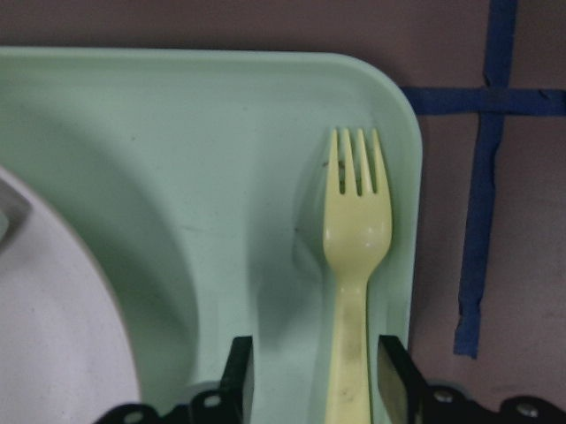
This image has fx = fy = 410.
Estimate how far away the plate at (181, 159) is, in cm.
15.9
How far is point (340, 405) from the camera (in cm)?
16.4
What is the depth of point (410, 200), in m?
0.15
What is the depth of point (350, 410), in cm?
16.5
